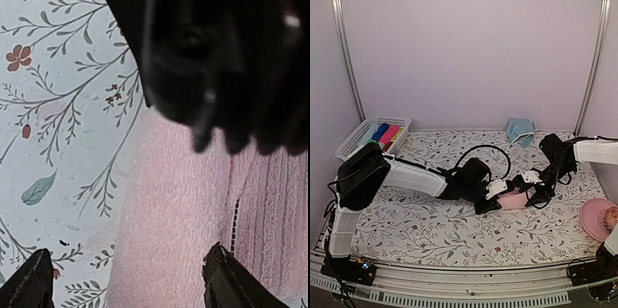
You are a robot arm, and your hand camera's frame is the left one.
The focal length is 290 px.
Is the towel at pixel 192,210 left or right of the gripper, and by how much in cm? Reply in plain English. With respect to the gripper tips, the lateral displacement of the towel at pixel 192,210 is 2.8 centimetres to the right.
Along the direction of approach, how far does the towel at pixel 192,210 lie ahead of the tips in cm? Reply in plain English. The remaining forward travel before the fingers are even with the towel at pixel 192,210 is 2.9 centimetres.
